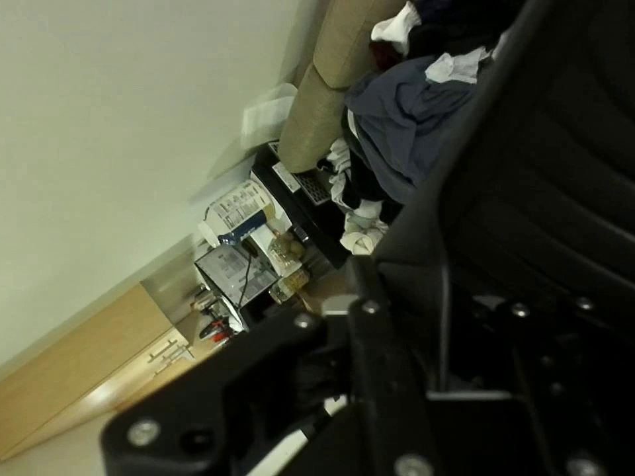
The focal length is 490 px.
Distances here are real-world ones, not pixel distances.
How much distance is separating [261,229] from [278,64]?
0.97 metres

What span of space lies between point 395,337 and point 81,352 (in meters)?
2.85

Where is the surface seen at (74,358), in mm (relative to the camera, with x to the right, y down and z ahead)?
(-1312, 652, 2560)

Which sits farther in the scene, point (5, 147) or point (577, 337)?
point (5, 147)

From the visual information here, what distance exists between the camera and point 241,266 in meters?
3.09

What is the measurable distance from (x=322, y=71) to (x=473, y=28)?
51.0 cm

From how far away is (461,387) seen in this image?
0.347ft

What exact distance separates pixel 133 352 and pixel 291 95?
68.36 inches

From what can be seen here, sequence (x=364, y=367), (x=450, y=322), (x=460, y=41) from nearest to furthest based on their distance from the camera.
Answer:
(x=364, y=367) → (x=450, y=322) → (x=460, y=41)

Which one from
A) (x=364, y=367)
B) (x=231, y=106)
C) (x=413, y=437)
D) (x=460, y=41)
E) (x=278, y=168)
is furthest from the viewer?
(x=278, y=168)

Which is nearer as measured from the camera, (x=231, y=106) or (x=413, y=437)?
(x=413, y=437)

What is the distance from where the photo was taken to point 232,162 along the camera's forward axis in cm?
214.1

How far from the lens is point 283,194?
2.13 m

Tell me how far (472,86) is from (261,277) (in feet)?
7.02

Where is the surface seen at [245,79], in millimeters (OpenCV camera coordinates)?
(-225, -497, 1509)

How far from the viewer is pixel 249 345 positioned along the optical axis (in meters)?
0.11

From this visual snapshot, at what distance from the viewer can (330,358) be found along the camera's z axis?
122mm

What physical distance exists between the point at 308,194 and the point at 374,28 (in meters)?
1.04

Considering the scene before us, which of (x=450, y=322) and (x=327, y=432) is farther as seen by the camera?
(x=450, y=322)

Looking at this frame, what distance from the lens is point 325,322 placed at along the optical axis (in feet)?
0.42

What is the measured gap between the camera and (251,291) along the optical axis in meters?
2.89

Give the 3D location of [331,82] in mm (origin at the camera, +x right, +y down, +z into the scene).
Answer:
(35, -416, 1301)

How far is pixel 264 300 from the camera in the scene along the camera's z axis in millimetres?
2906
